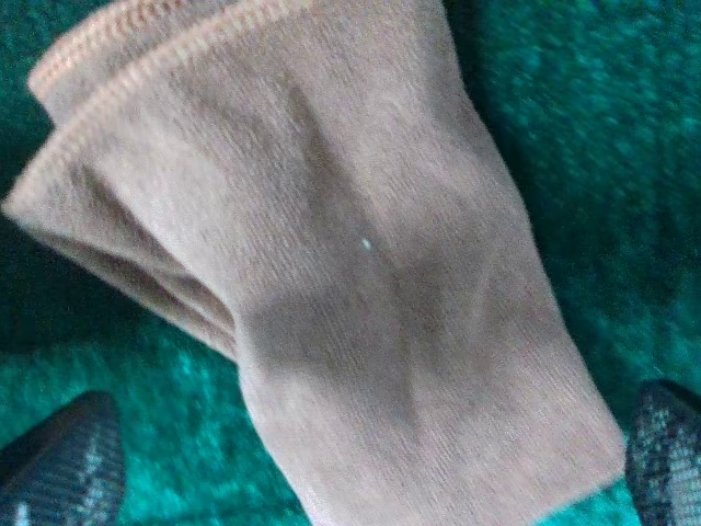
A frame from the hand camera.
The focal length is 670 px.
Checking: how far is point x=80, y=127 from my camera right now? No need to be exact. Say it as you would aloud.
one hundred forty-four millimetres
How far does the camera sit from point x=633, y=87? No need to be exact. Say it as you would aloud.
one hundred seventy millimetres
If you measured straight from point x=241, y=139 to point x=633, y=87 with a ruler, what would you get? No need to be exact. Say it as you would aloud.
one hundred one millimetres
